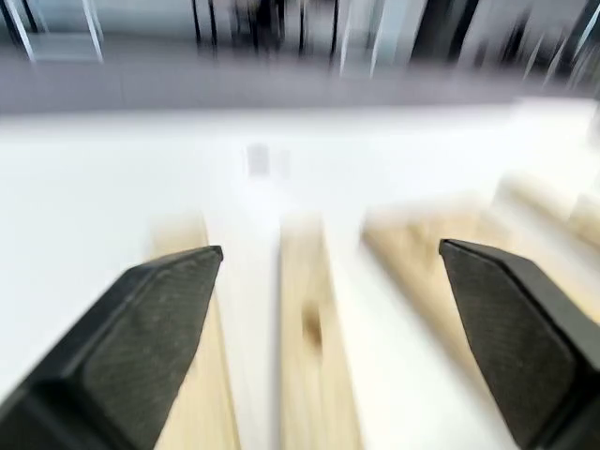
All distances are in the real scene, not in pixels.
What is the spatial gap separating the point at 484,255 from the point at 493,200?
0.377m

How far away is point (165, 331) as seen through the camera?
0.067 m

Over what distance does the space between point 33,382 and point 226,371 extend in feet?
0.481

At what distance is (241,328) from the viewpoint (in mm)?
200

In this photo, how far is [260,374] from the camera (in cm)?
17.7

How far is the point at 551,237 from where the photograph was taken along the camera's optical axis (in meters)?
0.326

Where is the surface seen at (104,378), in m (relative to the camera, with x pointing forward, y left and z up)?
(0.051, 0.037, -0.025)

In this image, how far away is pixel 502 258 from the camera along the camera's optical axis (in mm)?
70

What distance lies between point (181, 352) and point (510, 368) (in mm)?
79

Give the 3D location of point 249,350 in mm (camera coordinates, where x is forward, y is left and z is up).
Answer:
(189, 40, -74)

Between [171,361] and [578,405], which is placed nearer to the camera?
[578,405]

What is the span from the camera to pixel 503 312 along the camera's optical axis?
66 mm

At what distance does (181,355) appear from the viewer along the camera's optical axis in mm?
73

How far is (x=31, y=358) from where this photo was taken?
0.554 feet

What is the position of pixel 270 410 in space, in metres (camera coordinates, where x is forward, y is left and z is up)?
(0.163, 0.023, -0.098)

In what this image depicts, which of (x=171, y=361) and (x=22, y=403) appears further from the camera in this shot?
(x=171, y=361)

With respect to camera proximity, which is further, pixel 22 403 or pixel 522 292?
pixel 522 292

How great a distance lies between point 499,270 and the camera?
68 mm

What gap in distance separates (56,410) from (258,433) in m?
0.134

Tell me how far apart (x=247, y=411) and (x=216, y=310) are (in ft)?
0.241
